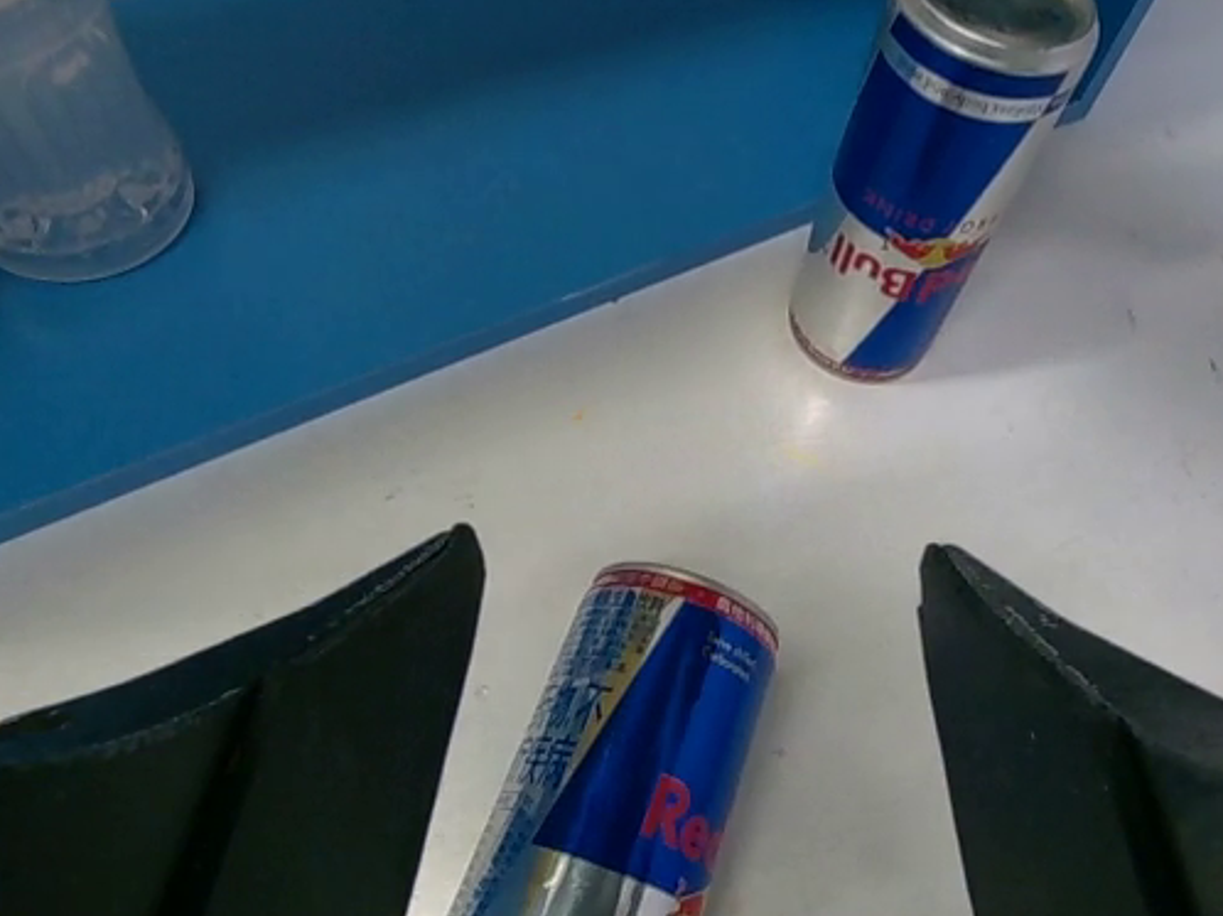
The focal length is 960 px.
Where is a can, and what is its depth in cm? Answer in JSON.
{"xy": [988, 40], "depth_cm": 21.6}
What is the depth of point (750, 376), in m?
0.327
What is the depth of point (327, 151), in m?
0.333
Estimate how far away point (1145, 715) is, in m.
0.081
